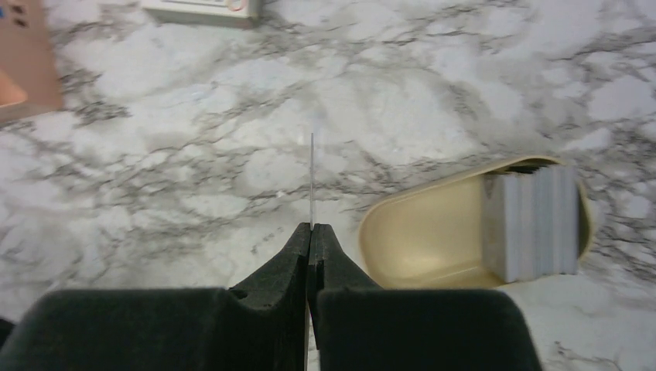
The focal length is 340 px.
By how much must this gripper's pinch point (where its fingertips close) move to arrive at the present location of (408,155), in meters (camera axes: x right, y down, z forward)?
(0.082, -0.050, 0.178)

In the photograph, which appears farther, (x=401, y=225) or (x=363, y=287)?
(x=401, y=225)

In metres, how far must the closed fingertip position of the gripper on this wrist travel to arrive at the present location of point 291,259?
0.052

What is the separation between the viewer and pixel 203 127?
353 mm

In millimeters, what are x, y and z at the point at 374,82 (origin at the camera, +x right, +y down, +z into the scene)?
(42, -103, 326)

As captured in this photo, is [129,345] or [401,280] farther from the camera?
[401,280]

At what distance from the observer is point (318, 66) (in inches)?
13.09

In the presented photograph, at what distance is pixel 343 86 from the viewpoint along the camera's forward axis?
0.330 m

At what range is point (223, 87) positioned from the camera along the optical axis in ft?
1.139

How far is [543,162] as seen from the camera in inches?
10.75

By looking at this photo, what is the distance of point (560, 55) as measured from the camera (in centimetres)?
30.2

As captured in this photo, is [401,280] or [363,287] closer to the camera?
[363,287]

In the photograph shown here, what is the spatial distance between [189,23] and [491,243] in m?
0.366

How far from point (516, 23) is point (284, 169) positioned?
25.9cm

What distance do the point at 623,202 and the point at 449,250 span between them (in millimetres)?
161

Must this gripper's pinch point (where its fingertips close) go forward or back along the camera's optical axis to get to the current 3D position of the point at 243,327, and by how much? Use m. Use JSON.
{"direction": "back", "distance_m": 0.113}

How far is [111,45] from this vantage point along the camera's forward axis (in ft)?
1.185

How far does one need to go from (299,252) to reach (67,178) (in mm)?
403

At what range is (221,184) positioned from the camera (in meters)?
0.355

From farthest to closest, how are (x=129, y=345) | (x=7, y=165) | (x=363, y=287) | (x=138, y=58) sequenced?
(x=7, y=165) > (x=138, y=58) > (x=363, y=287) > (x=129, y=345)

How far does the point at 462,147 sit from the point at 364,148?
93 mm

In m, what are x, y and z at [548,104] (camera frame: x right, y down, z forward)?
(0.201, -0.077, 0.306)

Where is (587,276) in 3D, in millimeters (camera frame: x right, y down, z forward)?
(242, 83, 312)

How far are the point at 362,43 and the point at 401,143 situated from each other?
10.4cm

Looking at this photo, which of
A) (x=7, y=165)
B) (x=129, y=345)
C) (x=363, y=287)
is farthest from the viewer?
(x=7, y=165)

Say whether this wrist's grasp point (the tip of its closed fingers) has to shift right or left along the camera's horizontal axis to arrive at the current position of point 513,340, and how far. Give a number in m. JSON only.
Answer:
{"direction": "right", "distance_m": 0.024}

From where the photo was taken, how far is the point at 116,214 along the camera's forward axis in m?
0.375
